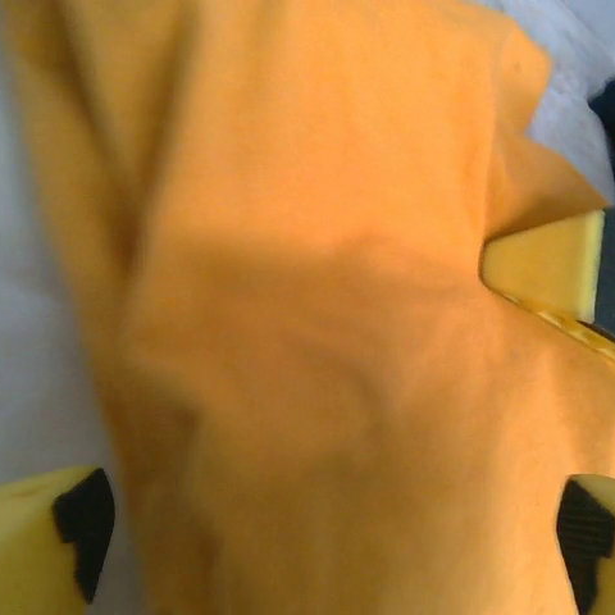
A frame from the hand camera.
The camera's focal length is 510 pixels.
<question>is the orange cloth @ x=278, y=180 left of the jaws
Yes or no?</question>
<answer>Yes</answer>
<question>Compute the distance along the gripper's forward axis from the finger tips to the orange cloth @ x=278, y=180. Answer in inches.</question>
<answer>2.4 in</answer>
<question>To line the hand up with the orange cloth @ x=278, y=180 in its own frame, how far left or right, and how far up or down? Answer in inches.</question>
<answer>Left 0.6 in, up 1.8 in</answer>
